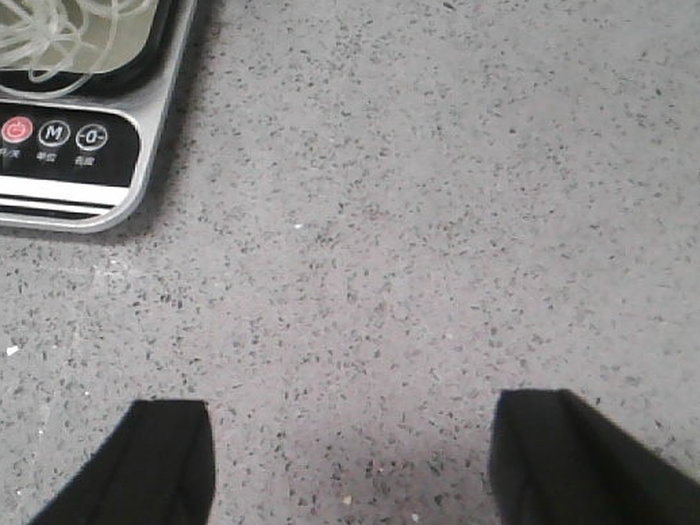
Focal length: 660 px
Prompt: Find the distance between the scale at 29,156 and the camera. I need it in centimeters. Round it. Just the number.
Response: 25

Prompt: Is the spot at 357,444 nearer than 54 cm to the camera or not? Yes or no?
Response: Yes.

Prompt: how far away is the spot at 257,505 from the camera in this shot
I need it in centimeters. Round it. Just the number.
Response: 22

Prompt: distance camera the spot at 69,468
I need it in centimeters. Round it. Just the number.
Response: 22

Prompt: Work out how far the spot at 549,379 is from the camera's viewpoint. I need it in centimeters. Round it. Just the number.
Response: 24

